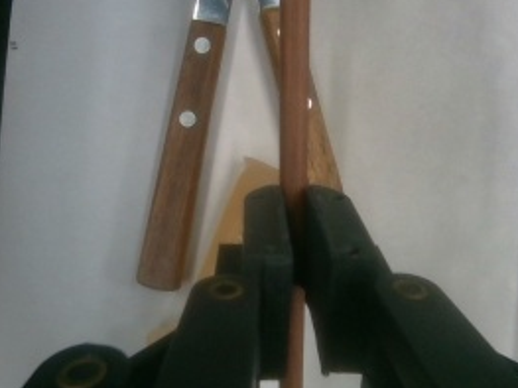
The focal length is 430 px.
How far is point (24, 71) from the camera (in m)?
0.153
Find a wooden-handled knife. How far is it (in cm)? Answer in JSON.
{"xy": [168, 227], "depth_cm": 15.3}
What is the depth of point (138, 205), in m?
0.161
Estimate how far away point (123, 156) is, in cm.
15.9
